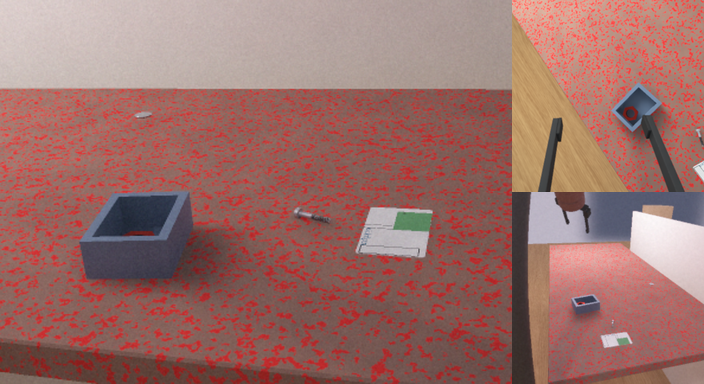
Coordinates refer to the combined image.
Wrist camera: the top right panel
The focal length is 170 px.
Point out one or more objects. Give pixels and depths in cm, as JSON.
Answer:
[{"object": "nut", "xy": [627, 117], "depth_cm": 41.1}, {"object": "bolt", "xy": [699, 136], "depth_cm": 39.0}, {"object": "tray", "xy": [637, 104], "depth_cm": 42.5}]

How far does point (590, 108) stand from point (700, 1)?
0.36 meters

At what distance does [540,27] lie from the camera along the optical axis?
0.50 metres

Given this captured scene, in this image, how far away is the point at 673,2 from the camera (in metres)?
0.43

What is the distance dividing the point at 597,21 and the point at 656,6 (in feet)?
0.50

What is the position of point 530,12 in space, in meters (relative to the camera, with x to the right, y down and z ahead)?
(-0.246, -0.266, 0.514)

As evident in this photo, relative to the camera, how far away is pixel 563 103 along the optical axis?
126.3cm

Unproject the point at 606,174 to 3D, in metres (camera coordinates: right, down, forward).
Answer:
(-0.014, 0.534, 1.160)

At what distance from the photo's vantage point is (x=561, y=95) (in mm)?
1271

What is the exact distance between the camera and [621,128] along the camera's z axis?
0.43m

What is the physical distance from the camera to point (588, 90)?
0.46 meters

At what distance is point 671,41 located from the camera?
0.42 m

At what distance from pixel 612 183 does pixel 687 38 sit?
104.0cm

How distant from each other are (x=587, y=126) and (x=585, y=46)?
0.730 ft

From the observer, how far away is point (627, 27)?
1.468 ft
